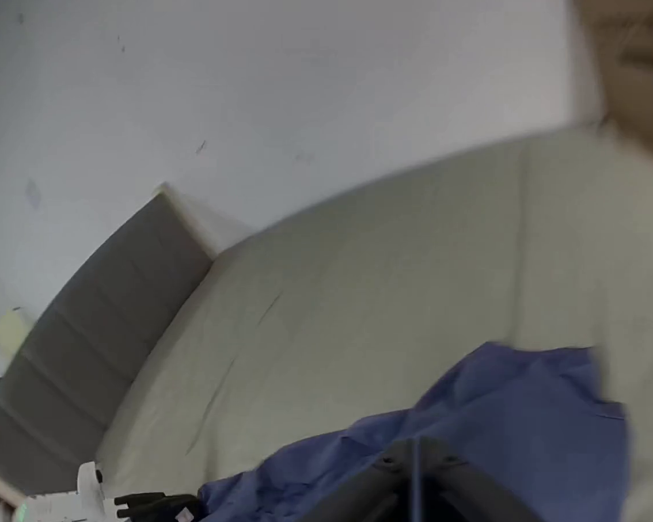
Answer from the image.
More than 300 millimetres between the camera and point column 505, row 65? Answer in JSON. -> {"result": true}
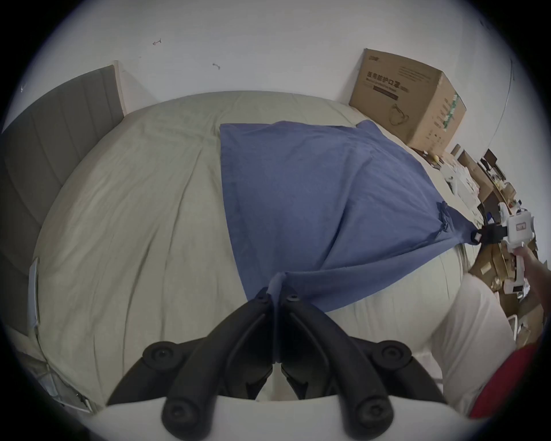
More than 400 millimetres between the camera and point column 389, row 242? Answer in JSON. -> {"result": false}
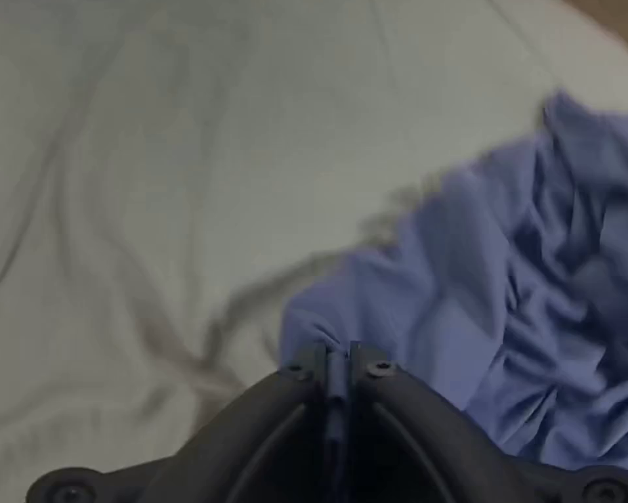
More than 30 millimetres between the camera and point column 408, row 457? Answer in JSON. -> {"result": true}
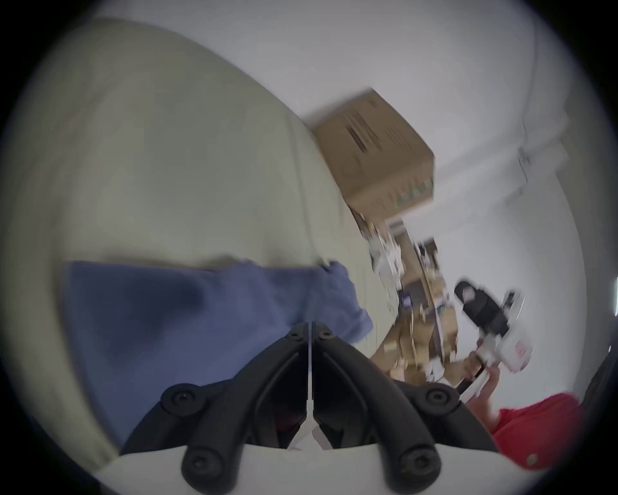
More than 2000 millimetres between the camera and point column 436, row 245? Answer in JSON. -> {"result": true}
